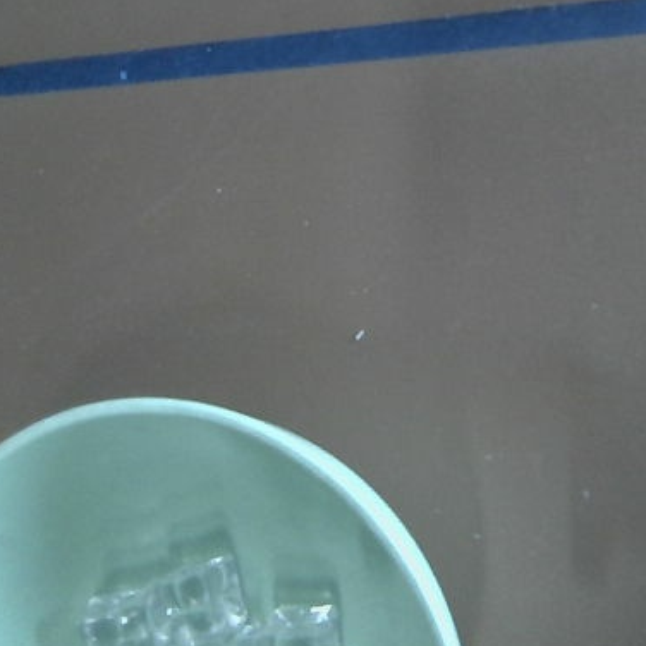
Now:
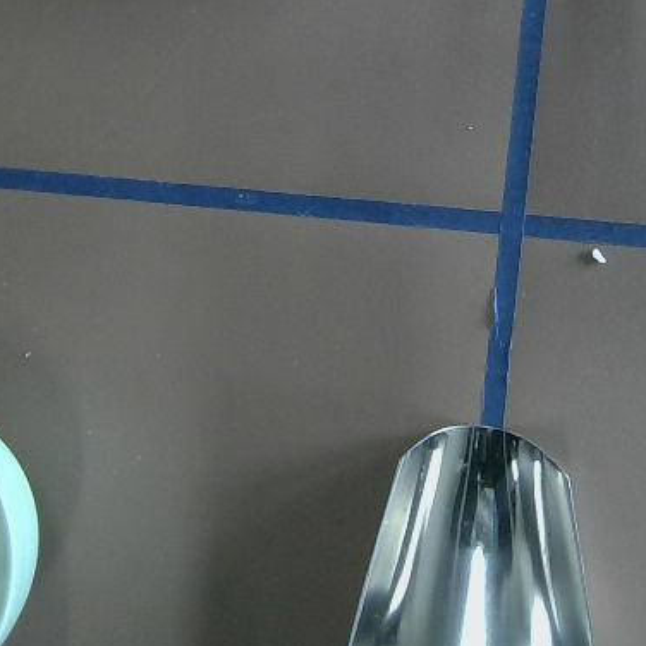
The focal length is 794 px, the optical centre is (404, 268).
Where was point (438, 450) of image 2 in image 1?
out of view
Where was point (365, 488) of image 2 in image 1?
out of view
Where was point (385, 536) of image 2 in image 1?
out of view
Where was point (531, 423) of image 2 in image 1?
out of view
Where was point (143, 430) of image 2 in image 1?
[590, 444]
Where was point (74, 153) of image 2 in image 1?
out of view
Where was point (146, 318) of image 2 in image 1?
[565, 243]
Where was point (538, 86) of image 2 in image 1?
out of view
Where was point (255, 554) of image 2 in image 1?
out of view
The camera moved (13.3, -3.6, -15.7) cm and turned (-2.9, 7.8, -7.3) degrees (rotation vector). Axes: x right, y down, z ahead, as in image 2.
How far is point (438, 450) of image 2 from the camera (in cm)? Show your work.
Match in image 1: out of view, so can't triangulate
Depth ≈ 33.6 cm
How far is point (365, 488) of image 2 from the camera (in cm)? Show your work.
Match in image 1: out of view, so can't triangulate
Depth ≈ 35.2 cm
